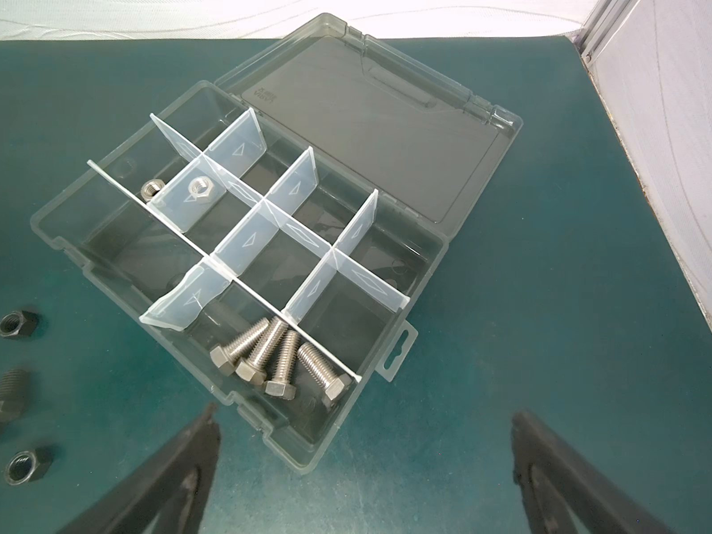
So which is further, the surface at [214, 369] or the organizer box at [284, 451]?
The surface at [214, 369].

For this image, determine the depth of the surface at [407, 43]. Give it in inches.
16.5 in.

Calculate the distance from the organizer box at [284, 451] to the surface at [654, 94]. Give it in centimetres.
55.3 cm.

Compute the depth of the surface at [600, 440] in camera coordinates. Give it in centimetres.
25.1 cm.

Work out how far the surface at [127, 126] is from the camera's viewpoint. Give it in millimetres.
360 mm.

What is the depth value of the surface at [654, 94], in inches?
14.2 in.

